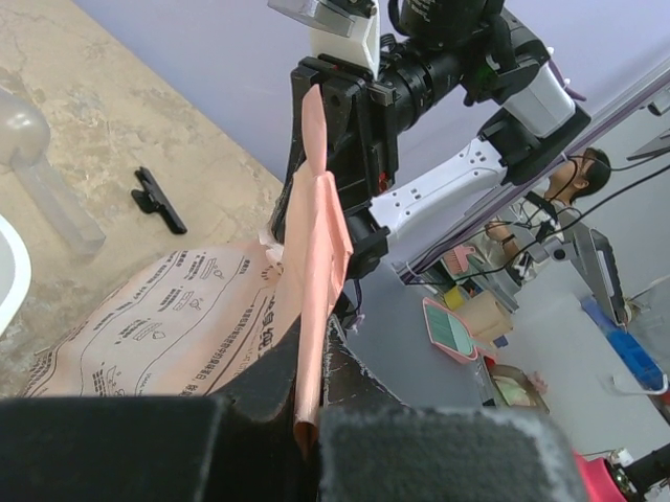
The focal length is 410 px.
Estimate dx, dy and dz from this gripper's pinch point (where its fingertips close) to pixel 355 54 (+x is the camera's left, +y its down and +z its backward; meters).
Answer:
(-0.017, -0.153, -0.113)

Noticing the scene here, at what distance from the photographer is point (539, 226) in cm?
88.4

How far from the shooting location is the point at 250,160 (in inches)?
30.50

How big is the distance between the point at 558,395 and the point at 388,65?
2716 mm

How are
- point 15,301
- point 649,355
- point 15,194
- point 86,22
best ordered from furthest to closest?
1. point 649,355
2. point 86,22
3. point 15,194
4. point 15,301

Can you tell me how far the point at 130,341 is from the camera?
9.04 inches

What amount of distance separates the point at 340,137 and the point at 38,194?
305 mm

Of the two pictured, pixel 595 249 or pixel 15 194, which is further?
pixel 595 249

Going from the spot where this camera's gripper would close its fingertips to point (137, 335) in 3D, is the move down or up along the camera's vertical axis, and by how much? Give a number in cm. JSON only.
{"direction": "down", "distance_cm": 2.2}

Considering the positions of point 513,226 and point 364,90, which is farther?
point 513,226

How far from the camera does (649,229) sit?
2474mm

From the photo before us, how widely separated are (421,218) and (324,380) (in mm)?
485

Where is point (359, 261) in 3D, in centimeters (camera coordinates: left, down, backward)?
(-2.4, 1.0, -54.3)

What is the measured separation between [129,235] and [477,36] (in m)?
0.39

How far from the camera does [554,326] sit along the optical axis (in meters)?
2.79

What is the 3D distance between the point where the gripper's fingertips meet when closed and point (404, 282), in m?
0.80

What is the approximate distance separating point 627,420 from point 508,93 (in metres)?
2.50

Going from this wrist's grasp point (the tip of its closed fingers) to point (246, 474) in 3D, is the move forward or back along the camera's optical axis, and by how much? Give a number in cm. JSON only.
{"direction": "back", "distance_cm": 10.0}

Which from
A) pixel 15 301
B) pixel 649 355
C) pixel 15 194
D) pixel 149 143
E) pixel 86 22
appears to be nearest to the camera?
pixel 15 301

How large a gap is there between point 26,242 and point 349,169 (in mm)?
286

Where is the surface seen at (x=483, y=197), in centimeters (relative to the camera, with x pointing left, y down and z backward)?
(-30.0, -12.1, -86.4)

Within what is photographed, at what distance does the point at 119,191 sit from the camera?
0.47 m

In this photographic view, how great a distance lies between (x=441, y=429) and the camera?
0.106 ft

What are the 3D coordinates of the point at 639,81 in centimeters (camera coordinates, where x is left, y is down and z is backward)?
(-53.4, -31.2, -72.5)

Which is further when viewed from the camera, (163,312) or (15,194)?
(15,194)

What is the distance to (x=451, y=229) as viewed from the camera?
2.933 feet

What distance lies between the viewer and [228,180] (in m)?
0.67
